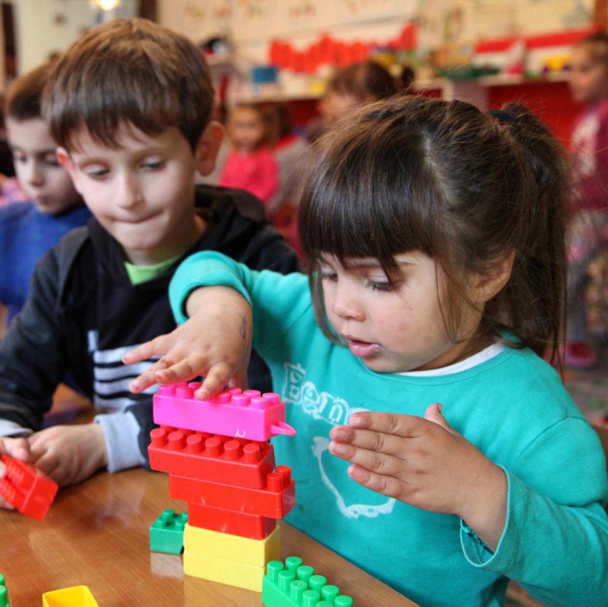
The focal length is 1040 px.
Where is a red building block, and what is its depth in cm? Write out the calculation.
Location: (211, 458)
Edges: (148, 448), (273, 467)
Size in the image = sqrt((273 - 148)^2 + (467 - 448)^2) = 126 px
Actual size ≈ 8.0 cm
Distance = focal length * actual size / size in the image = 1040 * 8.0 / 126 = 66.0 cm
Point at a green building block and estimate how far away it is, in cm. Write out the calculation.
Location: (168, 532)
Edges: (161, 552), (174, 510)
Size in the image = sqrt((174 - 161)^2 + (552 - 510)^2) = 44 px
Actual size ≈ 3.0 cm
Distance = focal length * actual size / size in the image = 1040 * 3.0 / 44 = 70.9 cm
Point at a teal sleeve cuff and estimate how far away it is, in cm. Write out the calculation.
Location: (506, 539)
Edges: (481, 567), (520, 480)
Size in the image = sqrt((520 - 481)^2 + (567 - 480)^2) = 95 px
Actual size ≈ 6.0 cm
Distance = focal length * actual size / size in the image = 1040 * 6.0 / 95 = 65.7 cm
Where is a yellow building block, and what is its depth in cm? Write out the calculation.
Location: (233, 546)
Edges: (184, 539), (279, 552)
Size in the image = sqrt((279 - 184)^2 + (552 - 539)^2) = 96 px
Actual size ≈ 6.2 cm
Distance = focal length * actual size / size in the image = 1040 * 6.2 / 96 = 67.2 cm
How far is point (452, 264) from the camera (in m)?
0.738
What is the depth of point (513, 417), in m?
0.756
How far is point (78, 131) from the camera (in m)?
0.947
